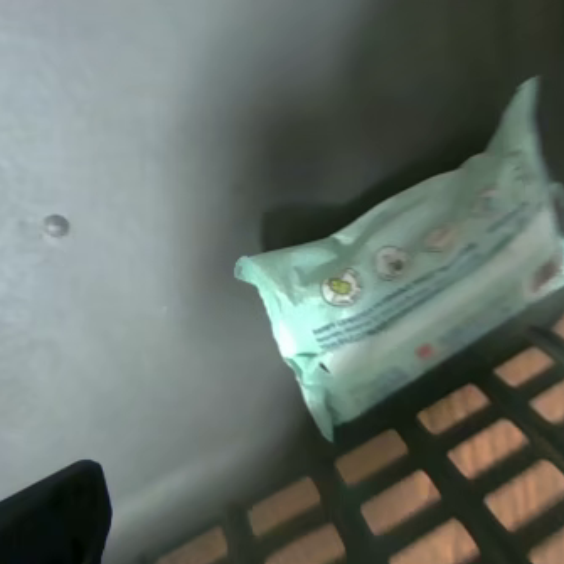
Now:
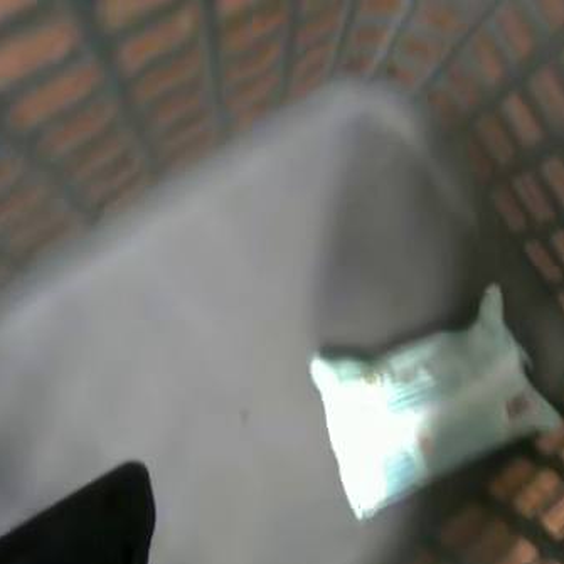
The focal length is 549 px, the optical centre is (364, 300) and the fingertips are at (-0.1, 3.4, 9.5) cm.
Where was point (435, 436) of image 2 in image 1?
[438, 340]
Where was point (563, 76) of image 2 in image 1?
out of view
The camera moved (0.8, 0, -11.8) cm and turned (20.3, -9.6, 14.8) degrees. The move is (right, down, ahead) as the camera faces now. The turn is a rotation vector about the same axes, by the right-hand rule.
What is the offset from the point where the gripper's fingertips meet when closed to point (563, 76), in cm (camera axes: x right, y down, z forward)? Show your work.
Same point in image 1: out of view, so can't triangulate
Depth ≈ 23.0 cm
Right of the camera = (x − centre x) × depth / focal length = (563 − 364) × 23.0 / 549 = 8.3 cm
Down from the camera = (y − centre y) × depth / focal length = (76 − 300) × 23.0 / 549 = -9.4 cm
Offset = (right, down, depth) − fingertips = (8.3, -9.4, 23.0) − (-0.1, 3.4, 9.5) = (8.4, -12.8, 13.5) cm
Between the fingers? no
